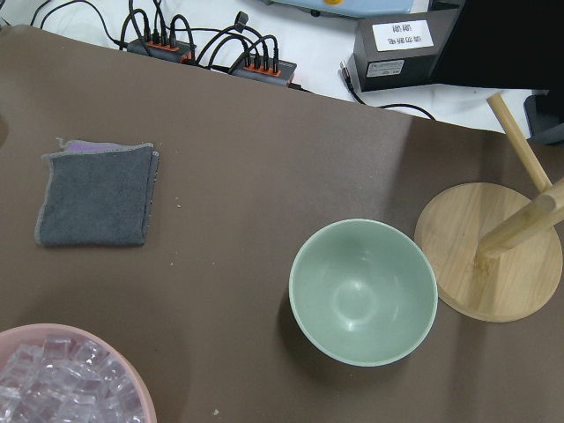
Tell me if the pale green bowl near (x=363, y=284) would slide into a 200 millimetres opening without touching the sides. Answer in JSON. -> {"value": true}
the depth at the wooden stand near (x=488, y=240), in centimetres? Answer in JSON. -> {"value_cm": 40.4}
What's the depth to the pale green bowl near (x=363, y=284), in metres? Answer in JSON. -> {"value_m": 0.417}
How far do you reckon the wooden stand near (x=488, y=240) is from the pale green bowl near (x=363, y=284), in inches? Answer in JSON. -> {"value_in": 5.1}
